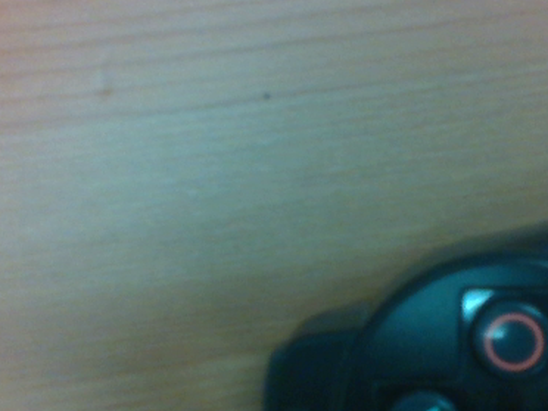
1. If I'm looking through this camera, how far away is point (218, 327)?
6.1 inches
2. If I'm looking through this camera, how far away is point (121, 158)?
6.1 inches
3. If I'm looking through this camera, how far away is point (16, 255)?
6.1 inches
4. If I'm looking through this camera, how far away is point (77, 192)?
6.1 inches
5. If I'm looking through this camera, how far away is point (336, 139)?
6.0 inches
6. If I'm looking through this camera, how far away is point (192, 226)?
6.1 inches
